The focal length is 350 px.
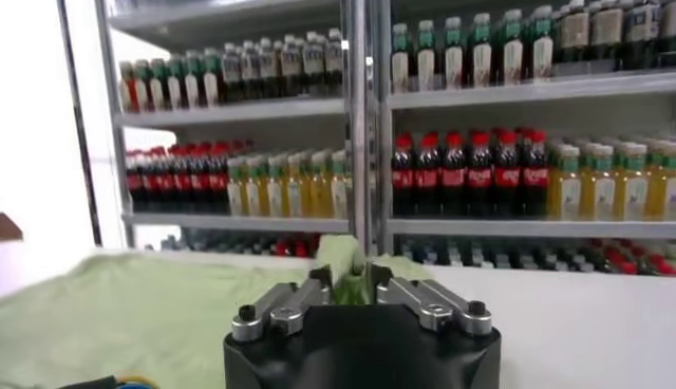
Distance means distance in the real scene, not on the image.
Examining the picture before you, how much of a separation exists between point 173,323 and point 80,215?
2.402 meters

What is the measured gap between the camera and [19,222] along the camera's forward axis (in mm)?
2394

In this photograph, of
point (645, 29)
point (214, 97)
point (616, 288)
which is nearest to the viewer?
point (616, 288)

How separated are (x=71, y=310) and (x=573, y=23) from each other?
1153 mm

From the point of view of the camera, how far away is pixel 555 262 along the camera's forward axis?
39.82 inches

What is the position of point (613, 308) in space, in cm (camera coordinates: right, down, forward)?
(28.0, 11.3, 35.9)

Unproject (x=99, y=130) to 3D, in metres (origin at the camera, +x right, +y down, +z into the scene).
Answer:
(-1.449, -0.406, 2.078)

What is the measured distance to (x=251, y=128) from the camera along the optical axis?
1452 mm

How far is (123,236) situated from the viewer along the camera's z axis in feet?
7.088

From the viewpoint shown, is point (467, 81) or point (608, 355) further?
point (467, 81)

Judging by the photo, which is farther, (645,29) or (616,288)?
(645,29)

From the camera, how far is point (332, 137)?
1378mm

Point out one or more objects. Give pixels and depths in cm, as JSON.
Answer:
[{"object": "shirt", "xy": [137, 306], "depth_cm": 41.3}]

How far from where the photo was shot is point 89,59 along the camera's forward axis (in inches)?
79.03

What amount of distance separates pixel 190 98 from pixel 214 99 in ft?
0.306

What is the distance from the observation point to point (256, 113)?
1091 mm

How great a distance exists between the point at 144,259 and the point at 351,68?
0.628m

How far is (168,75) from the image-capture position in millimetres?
1204
